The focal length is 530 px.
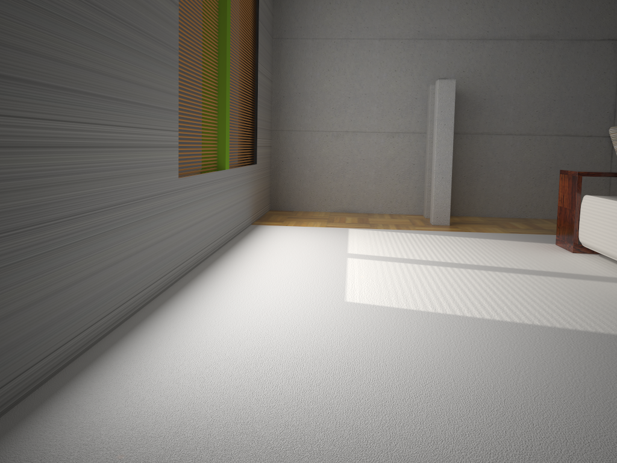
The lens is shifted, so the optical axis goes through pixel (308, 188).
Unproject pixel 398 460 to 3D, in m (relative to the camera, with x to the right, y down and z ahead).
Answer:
(0.26, 0.77, 1.52)

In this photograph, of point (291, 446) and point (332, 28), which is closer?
point (291, 446)

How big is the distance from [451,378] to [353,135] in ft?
17.3

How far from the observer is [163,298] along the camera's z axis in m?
3.06

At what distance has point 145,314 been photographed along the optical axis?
2.76 meters

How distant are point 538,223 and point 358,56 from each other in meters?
3.10

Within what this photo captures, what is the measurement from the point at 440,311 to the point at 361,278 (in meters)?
0.79

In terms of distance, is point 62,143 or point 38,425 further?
point 62,143

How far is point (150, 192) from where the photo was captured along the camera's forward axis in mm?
2935

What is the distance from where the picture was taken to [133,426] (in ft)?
5.48

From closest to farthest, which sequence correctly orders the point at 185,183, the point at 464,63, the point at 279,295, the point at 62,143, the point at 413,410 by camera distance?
the point at 413,410, the point at 62,143, the point at 279,295, the point at 185,183, the point at 464,63

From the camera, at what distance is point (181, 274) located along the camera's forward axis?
3.51 meters

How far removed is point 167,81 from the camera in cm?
314

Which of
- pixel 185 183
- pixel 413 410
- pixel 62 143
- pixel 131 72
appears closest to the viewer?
pixel 413 410

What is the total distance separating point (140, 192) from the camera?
2.78 m

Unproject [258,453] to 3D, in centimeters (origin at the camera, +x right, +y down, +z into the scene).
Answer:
(-15, 76, 154)

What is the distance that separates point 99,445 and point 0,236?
71 centimetres

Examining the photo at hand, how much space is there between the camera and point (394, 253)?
177 inches

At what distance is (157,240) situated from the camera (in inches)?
120

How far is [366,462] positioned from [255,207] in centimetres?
477

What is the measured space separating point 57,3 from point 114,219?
3.22 ft

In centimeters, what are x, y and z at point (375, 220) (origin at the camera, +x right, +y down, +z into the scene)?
(82, 38, 652)

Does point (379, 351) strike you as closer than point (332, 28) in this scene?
Yes
